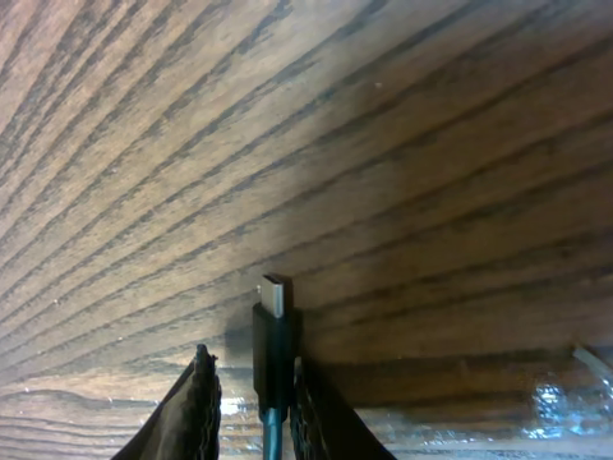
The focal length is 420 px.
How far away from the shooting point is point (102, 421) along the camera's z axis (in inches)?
5.69

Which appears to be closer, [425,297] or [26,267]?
[425,297]

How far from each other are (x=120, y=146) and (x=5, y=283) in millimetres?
88

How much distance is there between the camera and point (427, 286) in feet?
0.262

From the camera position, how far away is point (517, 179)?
6.9 cm

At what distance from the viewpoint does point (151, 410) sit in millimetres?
130

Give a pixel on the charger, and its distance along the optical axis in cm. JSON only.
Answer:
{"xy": [273, 335], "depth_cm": 9.1}

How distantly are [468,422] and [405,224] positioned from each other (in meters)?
0.043

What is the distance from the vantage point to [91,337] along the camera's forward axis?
131 millimetres

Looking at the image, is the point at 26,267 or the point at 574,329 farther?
the point at 26,267

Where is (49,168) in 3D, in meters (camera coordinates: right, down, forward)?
(-0.074, -0.018, 0.113)

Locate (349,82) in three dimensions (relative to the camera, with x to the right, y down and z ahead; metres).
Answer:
(0.007, -0.026, 0.074)

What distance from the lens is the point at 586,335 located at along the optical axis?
0.072 metres

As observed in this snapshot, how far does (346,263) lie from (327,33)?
4.3 centimetres

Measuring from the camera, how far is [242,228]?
3.64 inches

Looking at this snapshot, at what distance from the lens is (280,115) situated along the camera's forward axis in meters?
0.081

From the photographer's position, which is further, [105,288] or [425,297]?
[105,288]

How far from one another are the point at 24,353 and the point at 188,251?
10.6cm
